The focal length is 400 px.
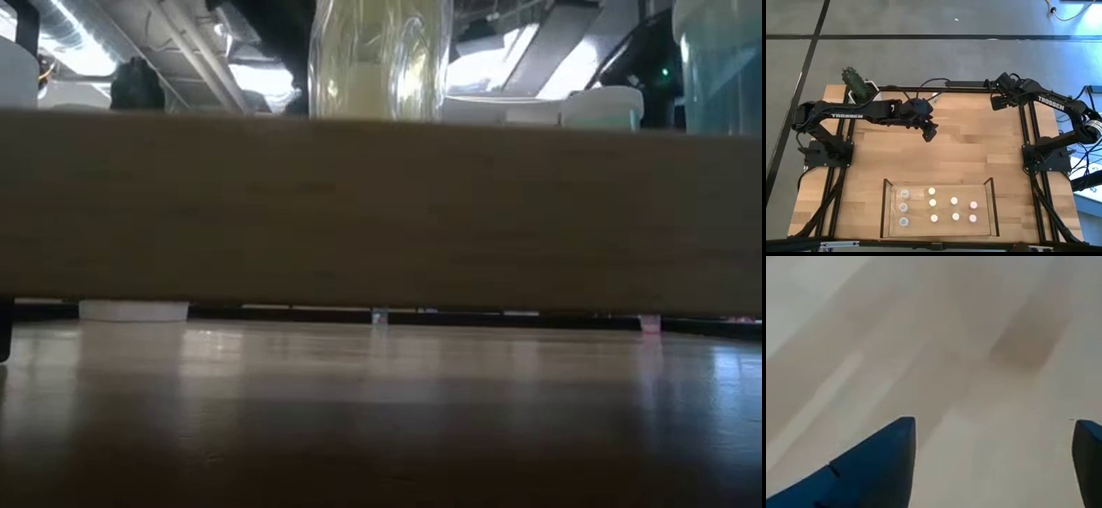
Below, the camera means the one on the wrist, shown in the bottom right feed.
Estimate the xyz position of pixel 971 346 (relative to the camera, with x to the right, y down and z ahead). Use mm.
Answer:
(34, -32, 351)

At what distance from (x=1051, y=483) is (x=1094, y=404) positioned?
0.278 feet

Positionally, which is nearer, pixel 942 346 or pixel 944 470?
pixel 944 470

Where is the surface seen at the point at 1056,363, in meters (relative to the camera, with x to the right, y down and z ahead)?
(0.113, -0.017, 0.354)

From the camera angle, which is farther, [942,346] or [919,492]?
[942,346]

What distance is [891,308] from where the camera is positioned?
1.171 ft

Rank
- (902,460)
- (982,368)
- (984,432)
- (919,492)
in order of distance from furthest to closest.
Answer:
(982,368)
(984,432)
(919,492)
(902,460)

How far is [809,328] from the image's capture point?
0.34 m

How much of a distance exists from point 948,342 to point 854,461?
277 millimetres

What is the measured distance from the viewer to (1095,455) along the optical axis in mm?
89

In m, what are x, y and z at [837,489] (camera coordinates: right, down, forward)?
(-0.016, 0.018, 0.067)

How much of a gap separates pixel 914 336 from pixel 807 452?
0.423 ft

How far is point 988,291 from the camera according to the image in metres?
0.38

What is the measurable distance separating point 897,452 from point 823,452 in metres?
0.23

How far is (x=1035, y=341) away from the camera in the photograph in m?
0.36

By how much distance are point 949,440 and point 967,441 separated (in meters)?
0.01

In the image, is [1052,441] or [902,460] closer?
[902,460]

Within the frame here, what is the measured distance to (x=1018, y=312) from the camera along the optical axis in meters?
0.37

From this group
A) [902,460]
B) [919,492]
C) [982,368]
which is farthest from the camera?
[982,368]

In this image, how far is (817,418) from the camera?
310 mm

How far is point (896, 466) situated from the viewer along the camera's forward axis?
0.09 metres

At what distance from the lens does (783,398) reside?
0.31 meters

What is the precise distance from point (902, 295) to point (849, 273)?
2.11 inches
